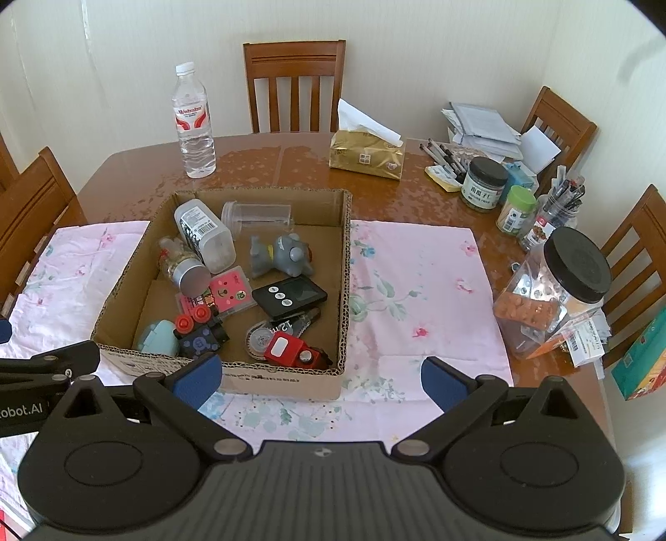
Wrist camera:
What's the depth of the grey toy elephant located at x=283, y=254 in this frame? Roughly is fine. 343 millimetres
How wide do my fingers need to spread to hold the black remote located at x=289, y=296? Roughly is fine. 68 millimetres
Which one is farther, camera-wise: the black remote located at x=289, y=296 or the pink floral cloth located at x=416, y=287? the pink floral cloth
Judging from the image, how far is the red toy located at x=291, y=352 from the grey toy elephant located at x=283, y=254? Roughly is fine. 125 millimetres
